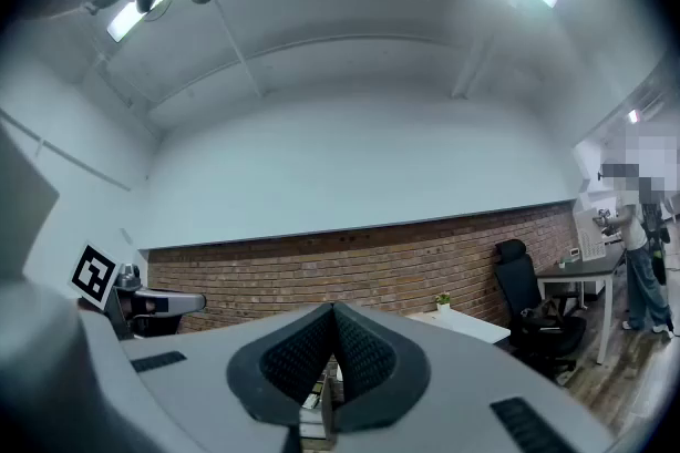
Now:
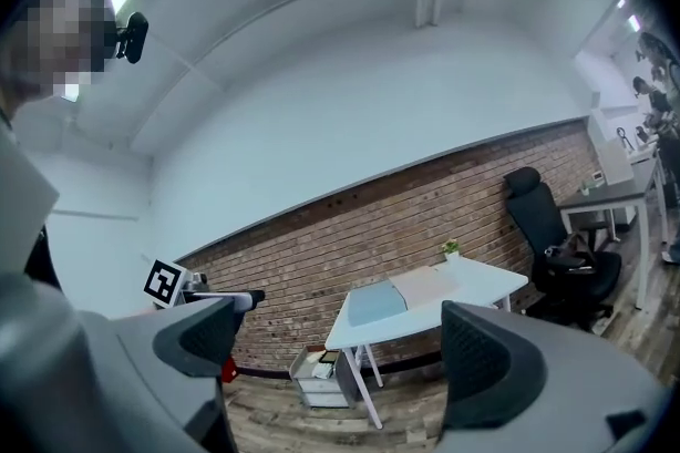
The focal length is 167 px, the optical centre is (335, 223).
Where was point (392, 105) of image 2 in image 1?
[418, 165]
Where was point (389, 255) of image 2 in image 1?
[387, 297]
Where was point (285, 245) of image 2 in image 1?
[287, 266]
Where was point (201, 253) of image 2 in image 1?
[189, 250]
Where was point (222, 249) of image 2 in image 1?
[214, 253]
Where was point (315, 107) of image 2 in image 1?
[350, 145]
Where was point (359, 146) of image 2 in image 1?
[383, 194]
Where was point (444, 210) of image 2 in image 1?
[442, 266]
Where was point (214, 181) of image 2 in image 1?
[228, 181]
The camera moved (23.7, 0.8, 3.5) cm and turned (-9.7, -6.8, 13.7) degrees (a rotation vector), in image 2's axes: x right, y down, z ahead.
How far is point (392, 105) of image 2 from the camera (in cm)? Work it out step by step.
Same point in image 1: (418, 165)
Lens distortion: too large to triangulate
Estimated depth ≈ 98.1 cm
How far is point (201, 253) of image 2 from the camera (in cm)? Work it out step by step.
Same point in image 1: (189, 250)
Lens distortion: too large to triangulate
Estimated depth ≈ 149.7 cm
